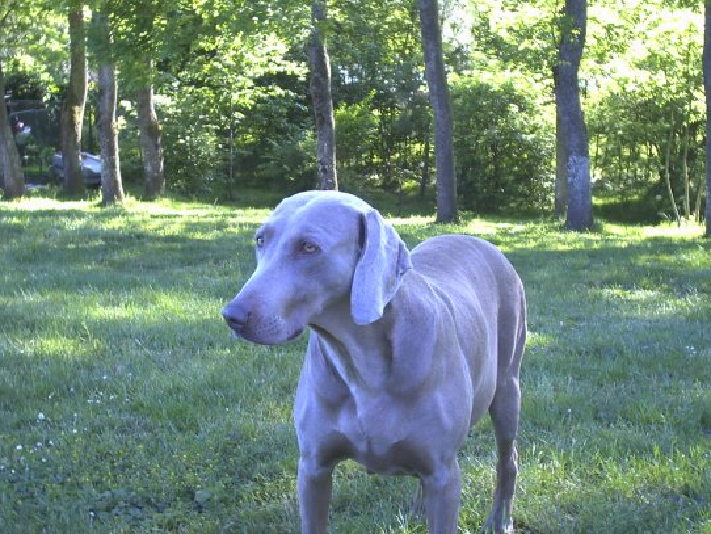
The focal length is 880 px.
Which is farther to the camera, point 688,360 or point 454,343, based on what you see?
point 688,360

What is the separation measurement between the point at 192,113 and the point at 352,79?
6927 millimetres

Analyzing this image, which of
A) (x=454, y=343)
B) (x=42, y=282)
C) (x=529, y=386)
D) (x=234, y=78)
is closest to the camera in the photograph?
(x=454, y=343)

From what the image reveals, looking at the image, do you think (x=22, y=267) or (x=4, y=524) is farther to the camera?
(x=22, y=267)

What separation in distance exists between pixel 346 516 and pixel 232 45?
1494 cm

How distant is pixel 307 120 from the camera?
32401 millimetres

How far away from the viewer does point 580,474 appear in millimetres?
4228

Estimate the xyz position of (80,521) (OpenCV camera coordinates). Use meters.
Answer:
(-1.18, 1.09, 3.69)

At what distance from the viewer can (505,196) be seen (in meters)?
27.3

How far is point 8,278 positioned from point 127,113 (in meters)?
22.6

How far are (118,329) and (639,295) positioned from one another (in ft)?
16.8

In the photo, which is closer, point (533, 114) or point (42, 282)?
point (42, 282)

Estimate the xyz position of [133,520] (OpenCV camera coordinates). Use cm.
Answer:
(-97, 110, 377)

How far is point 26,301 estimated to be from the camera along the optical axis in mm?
7534

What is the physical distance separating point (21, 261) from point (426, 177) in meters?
20.9

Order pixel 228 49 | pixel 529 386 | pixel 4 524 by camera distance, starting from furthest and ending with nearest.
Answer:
pixel 228 49
pixel 529 386
pixel 4 524

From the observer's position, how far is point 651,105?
84.5 feet

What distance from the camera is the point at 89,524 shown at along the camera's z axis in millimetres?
3653

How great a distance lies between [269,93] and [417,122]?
5.04 metres

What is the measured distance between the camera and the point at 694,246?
1255 centimetres

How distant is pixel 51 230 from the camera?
1208cm

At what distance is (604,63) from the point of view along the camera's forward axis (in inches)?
858

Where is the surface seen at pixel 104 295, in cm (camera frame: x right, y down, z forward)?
(-229, 26, 793)
